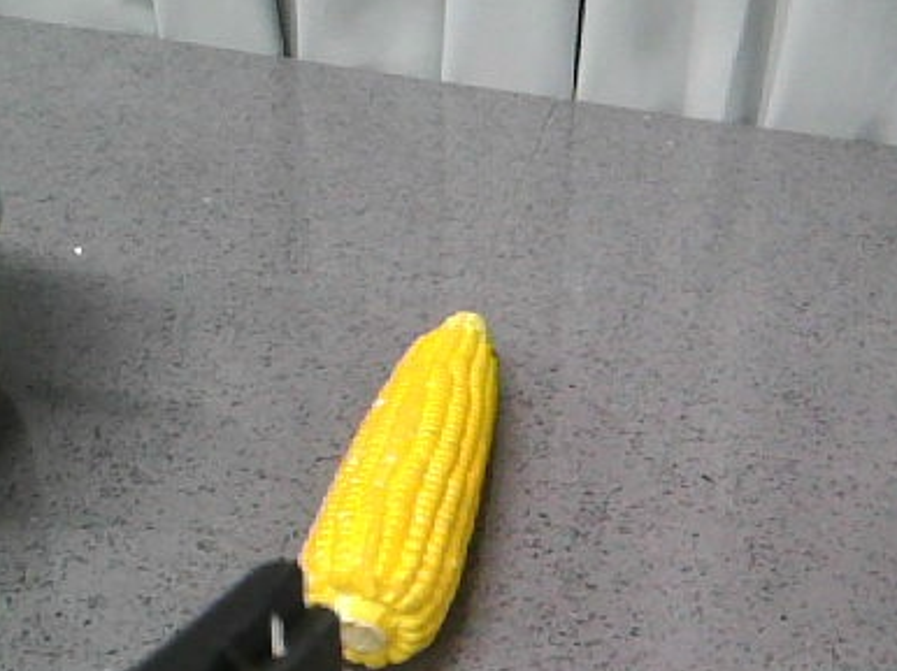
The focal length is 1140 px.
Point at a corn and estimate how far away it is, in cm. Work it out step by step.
Location: (412, 491)
Edges: (342, 458), (479, 516)
Apparent size = √((479 − 342)² + (516 − 458)²) = 149 px
Physical size ≈ 5.2 cm
Depth = focal length × physical size ÷ apparent size = 1140 × 5.2 ÷ 149 = 39.8 cm
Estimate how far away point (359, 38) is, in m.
0.779
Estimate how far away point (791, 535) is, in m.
0.453
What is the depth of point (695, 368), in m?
0.539
